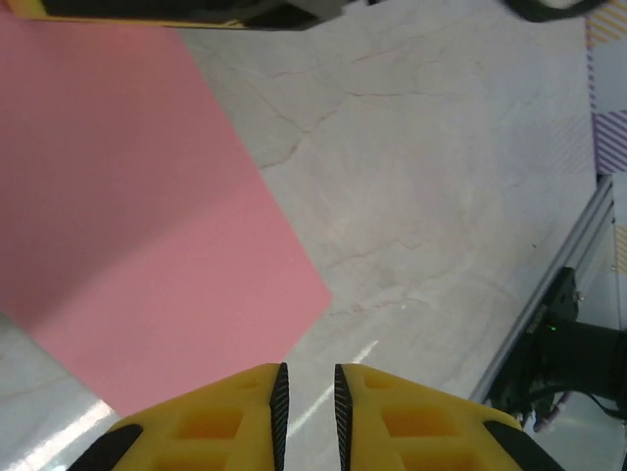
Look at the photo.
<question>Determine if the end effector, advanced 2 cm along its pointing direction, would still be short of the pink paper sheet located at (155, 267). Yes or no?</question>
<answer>Yes</answer>
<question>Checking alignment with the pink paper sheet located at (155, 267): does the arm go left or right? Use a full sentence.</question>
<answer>The side of the gripper that the pink paper sheet located at (155, 267) is on is the left.</answer>
